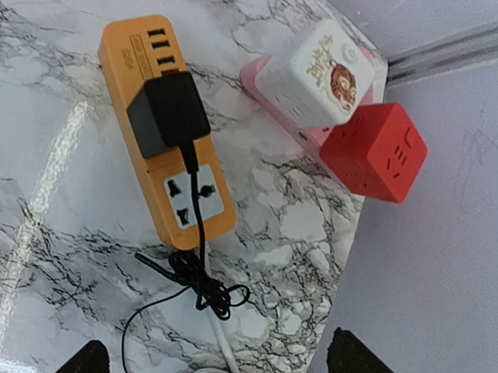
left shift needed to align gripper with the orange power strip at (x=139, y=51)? yes
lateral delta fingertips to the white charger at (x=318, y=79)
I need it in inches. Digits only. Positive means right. 2.6
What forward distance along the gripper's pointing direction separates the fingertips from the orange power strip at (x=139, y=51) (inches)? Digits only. 5.8
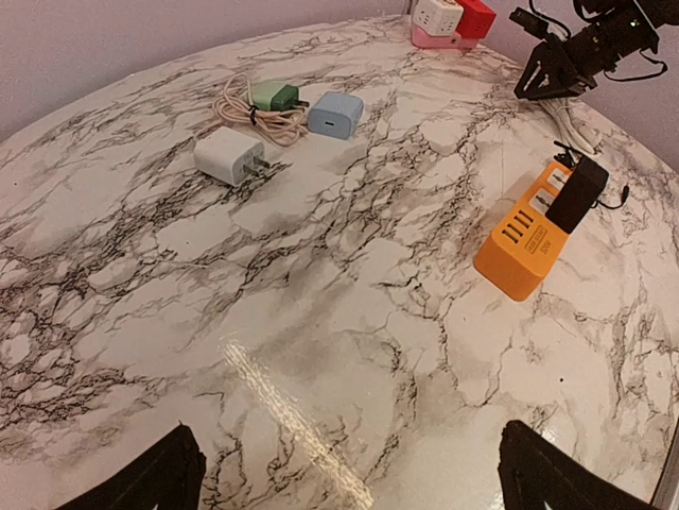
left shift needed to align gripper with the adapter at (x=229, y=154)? yes
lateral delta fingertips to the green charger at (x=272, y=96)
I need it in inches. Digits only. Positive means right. -2.8
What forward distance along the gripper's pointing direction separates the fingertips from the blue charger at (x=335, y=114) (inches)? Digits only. 10.6
